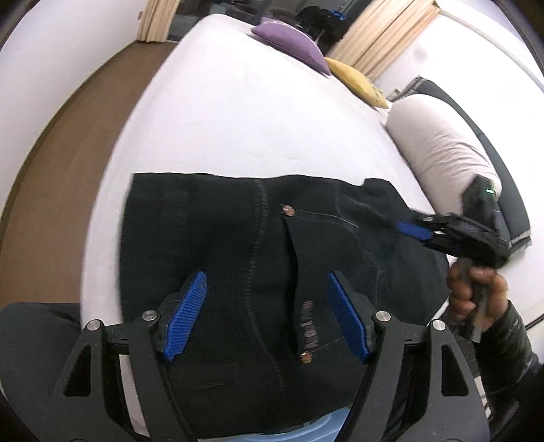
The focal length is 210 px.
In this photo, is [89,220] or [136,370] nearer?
[136,370]

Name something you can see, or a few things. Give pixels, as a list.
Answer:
- black denim pants [258, 258]
- white-sheeted bed [238, 119]

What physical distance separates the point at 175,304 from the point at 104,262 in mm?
104

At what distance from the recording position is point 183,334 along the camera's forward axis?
74 millimetres

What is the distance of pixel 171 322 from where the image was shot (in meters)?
0.069

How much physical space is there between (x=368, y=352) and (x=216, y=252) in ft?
0.430

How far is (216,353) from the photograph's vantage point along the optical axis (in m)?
0.129

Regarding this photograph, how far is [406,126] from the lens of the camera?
634 mm

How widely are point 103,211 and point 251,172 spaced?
0.595ft

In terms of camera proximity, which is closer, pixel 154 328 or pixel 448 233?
pixel 154 328

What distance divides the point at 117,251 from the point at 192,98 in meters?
0.276

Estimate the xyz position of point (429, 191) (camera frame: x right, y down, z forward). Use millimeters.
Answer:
(576, -119, 594)

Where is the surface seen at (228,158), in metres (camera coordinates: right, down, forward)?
(-0.054, -0.086, 0.258)

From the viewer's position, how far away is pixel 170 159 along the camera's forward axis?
211mm

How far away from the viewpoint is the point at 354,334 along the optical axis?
73mm

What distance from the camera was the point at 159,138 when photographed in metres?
0.217

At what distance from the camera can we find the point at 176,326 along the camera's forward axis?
0.232ft

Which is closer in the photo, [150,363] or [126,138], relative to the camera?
[150,363]
